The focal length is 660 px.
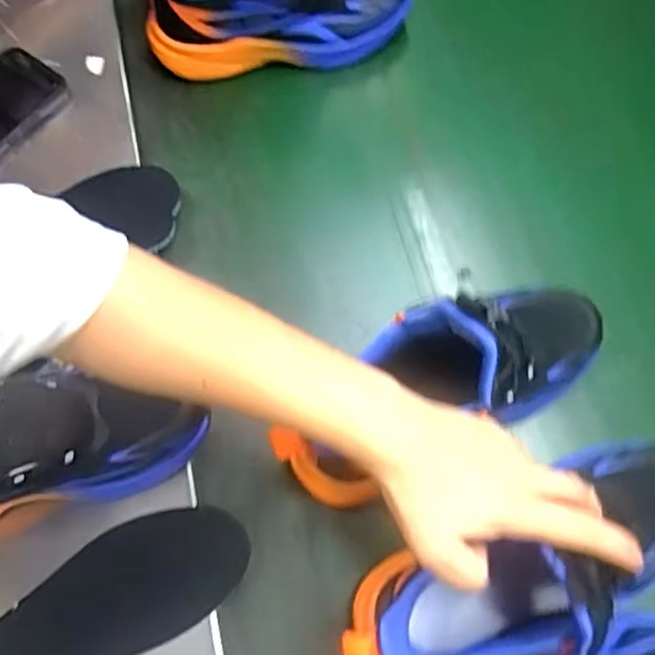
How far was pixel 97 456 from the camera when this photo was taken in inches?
16.54

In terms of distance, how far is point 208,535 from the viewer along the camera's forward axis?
1.500 ft

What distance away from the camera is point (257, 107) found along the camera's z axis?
62.4 cm

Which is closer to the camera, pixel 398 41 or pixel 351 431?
pixel 351 431

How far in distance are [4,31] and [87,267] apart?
18.99 inches

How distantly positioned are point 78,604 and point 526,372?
1.114 feet

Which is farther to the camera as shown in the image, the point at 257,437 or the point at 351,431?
the point at 257,437

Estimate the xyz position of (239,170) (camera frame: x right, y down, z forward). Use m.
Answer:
(-0.082, -0.147, 0.609)

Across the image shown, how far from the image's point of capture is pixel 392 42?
2.088 feet

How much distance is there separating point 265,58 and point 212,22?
63mm

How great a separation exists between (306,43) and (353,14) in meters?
0.050

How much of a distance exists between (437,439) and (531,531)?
2.42 inches

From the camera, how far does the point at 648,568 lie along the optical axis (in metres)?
0.437

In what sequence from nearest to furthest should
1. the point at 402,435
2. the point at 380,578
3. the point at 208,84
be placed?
the point at 402,435, the point at 380,578, the point at 208,84

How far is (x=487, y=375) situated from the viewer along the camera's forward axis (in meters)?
0.383

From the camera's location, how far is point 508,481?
33.6cm

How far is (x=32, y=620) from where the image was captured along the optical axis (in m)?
0.444

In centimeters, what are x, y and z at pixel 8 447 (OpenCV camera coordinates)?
(-18.7, 7.0, 38.5)

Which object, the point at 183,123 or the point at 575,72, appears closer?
the point at 183,123

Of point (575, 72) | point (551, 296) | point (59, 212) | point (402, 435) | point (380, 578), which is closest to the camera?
point (59, 212)

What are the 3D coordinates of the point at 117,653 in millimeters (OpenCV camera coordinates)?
(-137, 212, 433)

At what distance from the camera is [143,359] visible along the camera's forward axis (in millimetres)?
305

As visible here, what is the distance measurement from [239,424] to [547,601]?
0.243 m
